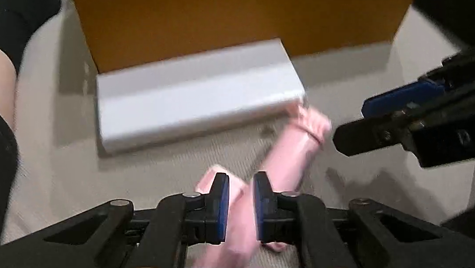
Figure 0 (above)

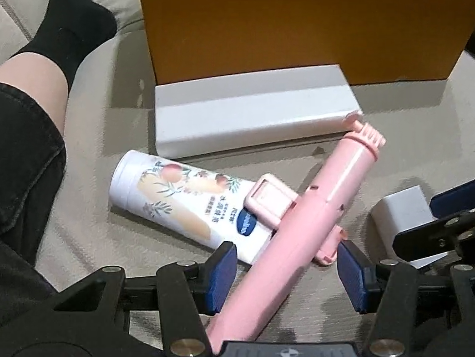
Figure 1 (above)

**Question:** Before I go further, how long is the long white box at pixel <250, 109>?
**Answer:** 6.0 inches.

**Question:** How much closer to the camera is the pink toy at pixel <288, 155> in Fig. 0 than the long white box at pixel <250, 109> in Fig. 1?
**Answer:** 1.5 inches.

